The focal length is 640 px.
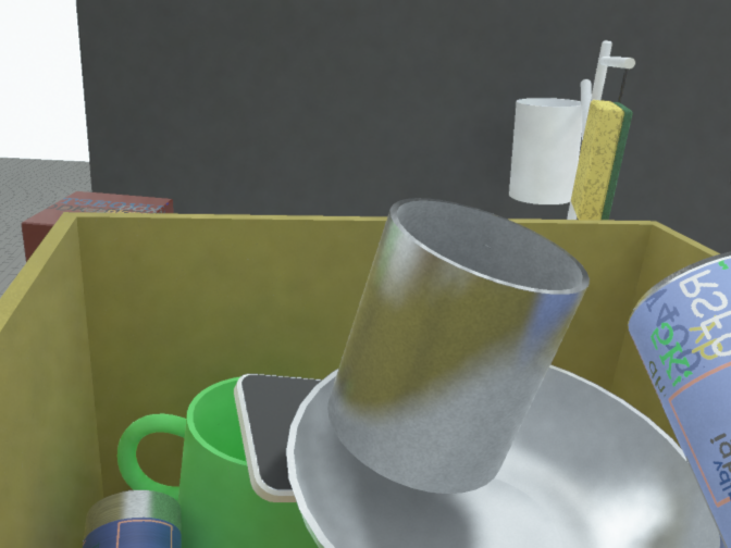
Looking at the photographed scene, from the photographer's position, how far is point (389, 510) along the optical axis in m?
0.307

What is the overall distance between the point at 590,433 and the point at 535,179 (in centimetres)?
46.2

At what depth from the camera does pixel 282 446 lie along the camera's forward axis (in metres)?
0.315

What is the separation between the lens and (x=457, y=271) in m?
0.235

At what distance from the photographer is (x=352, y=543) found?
0.276 metres

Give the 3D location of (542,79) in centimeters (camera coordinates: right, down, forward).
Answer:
(22.6, -24.8, 81.1)

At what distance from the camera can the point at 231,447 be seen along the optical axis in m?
0.406

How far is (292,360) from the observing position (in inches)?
17.37

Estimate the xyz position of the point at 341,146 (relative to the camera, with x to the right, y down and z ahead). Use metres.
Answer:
(-0.030, -0.161, 0.811)

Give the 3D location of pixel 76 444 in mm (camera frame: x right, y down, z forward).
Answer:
(-163, 96, 372)

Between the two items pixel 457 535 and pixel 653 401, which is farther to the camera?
pixel 653 401

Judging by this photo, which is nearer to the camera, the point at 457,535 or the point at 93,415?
the point at 457,535

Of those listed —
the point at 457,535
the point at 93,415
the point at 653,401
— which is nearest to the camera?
the point at 457,535

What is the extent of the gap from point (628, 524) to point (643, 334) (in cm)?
9.7

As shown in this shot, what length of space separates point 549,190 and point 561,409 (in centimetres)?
44.8

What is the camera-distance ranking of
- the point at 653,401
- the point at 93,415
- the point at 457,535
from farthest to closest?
the point at 653,401 → the point at 93,415 → the point at 457,535

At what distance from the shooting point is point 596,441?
33.8 centimetres

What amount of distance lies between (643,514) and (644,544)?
16 mm

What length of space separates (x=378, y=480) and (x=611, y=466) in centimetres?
12.1

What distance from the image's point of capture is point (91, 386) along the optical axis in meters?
0.416

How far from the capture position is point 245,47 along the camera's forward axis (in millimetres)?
753

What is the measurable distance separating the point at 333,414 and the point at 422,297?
0.083 metres
